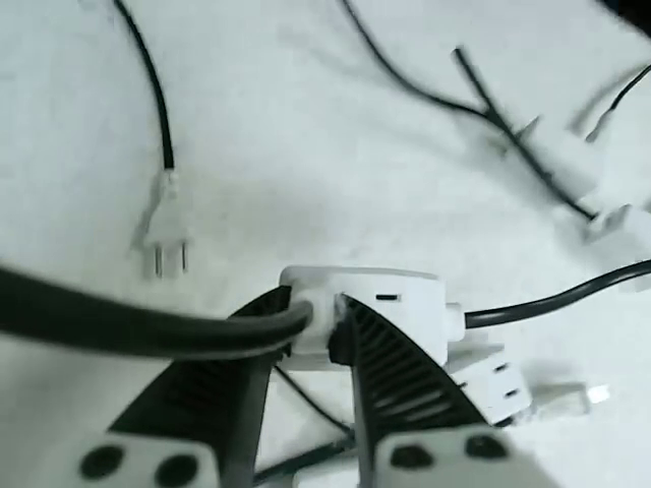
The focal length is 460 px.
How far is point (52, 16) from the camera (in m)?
0.254
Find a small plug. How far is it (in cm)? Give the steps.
Location: (168, 236)
Edges: (166, 170), (166, 262)
Apparent span = 262 - 170 = 92 px
True span: about 4.8 cm
Distance from the camera = focal length * true span / apparent span = 460 * 4.8 / 92 = 24.0 cm
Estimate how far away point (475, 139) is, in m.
0.277
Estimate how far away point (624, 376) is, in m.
0.250
